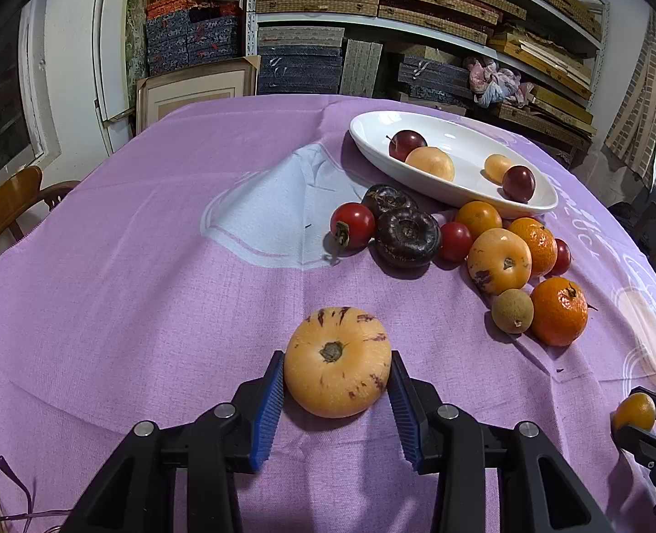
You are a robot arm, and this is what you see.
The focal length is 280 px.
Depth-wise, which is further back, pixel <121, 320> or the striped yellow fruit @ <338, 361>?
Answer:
Pixel <121, 320>, by depth.
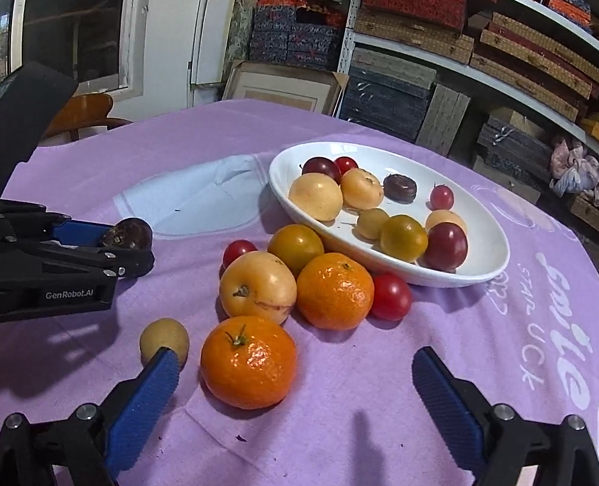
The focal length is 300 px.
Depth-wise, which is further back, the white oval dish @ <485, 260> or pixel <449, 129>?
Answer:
Pixel <449, 129>, by depth.
